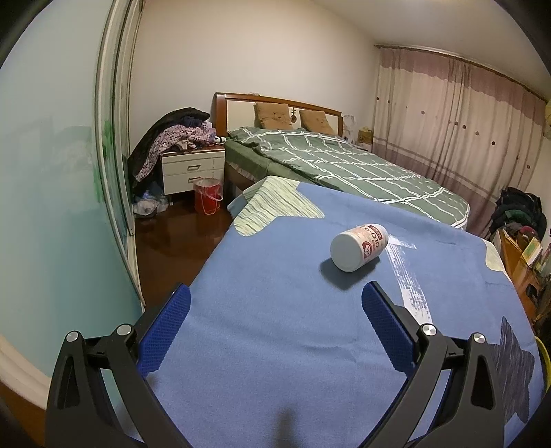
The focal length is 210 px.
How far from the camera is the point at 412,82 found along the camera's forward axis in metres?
2.147

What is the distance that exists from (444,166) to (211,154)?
299.3cm

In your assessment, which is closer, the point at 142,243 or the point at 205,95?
the point at 142,243

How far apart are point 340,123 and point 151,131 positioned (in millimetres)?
2563

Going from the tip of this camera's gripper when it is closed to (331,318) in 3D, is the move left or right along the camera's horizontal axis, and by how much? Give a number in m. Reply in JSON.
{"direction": "right", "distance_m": 0.056}

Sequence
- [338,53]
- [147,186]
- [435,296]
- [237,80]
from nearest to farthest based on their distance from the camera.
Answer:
1. [435,296]
2. [147,186]
3. [237,80]
4. [338,53]

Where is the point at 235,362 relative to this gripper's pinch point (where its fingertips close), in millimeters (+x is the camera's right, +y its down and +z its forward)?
(-29, 69, 7)

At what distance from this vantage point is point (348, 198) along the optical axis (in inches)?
15.36

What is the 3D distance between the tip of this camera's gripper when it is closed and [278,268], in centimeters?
10.6

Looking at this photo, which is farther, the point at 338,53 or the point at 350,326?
the point at 338,53

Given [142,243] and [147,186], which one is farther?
[147,186]

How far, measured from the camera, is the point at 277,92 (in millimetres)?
2148

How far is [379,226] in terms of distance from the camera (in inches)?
10.22

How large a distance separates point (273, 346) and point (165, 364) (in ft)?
0.293

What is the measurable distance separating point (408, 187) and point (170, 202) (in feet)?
6.754

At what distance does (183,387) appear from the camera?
0.110 m

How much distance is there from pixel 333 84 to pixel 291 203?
118.12 inches

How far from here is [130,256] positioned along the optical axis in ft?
3.715

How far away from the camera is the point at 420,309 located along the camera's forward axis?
19.4 cm

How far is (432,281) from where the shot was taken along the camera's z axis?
23.6 cm

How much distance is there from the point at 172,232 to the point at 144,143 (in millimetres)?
852

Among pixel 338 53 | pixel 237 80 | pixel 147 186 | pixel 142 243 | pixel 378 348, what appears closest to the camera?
pixel 378 348

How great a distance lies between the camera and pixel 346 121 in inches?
113.82

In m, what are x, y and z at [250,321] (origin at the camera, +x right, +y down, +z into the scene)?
(-0.020, 0.083, 0.174)

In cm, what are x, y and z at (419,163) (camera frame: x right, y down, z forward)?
(217.4, -93.9, 249.3)

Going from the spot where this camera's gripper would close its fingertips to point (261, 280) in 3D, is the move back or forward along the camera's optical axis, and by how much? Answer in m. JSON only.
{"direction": "forward", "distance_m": 0.088}

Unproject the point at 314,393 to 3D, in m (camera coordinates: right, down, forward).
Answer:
(0.031, 0.124, 0.120)
